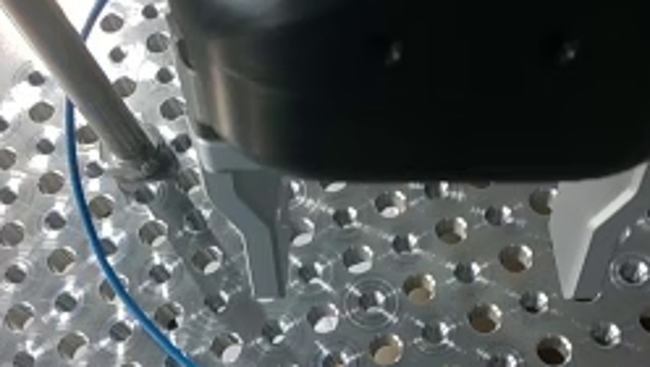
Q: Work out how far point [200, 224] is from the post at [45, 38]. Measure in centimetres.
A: 7.2 centimetres
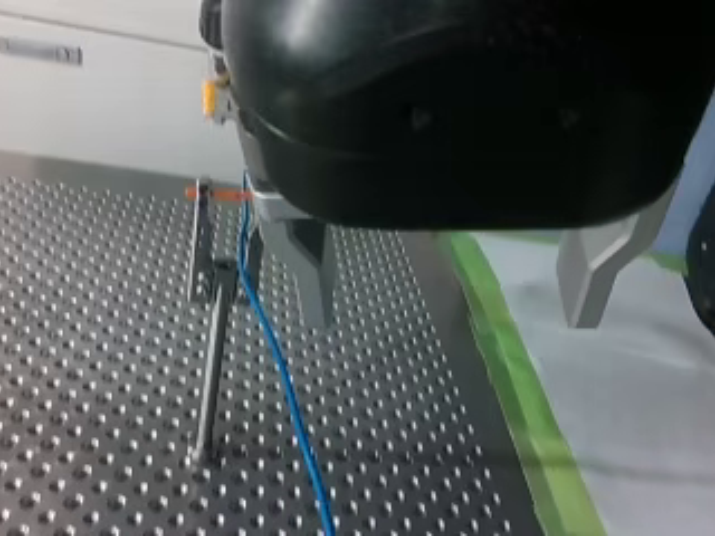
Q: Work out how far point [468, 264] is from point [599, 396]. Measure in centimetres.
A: 20.0 centimetres
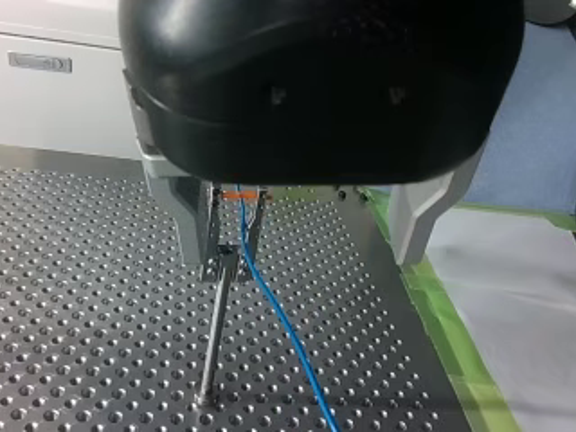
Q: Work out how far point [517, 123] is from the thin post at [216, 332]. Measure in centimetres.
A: 83.1 centimetres
